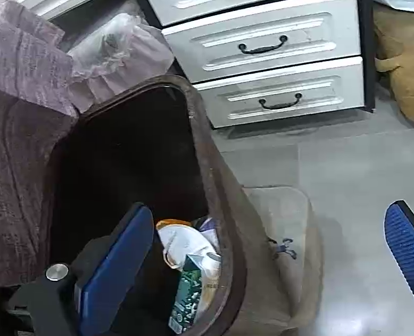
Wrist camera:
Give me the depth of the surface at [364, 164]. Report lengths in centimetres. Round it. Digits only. 76
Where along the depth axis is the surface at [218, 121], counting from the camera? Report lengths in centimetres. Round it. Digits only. 92
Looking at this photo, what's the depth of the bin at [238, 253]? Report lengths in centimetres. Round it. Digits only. 22
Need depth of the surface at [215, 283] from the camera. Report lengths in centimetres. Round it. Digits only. 42
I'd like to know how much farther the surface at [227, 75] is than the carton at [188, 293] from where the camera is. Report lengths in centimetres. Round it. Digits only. 35
